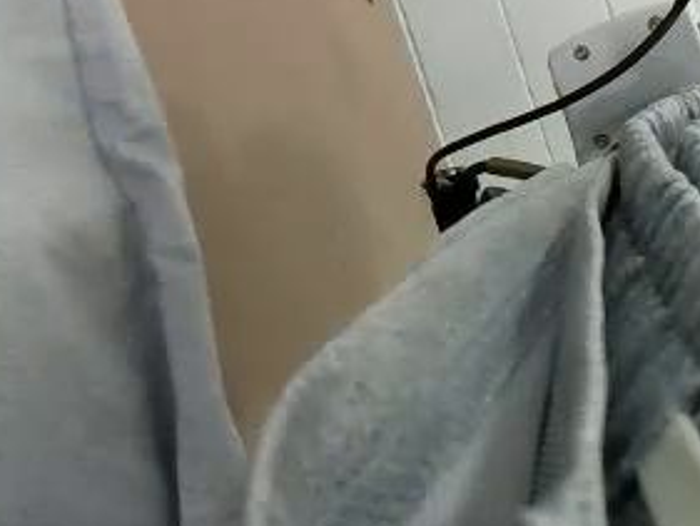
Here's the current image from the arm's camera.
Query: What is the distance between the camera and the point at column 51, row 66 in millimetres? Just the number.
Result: 313
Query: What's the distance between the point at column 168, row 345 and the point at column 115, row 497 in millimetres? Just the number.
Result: 68
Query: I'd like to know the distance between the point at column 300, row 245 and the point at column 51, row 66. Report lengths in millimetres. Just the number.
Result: 184
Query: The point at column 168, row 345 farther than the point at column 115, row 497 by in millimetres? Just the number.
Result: 51
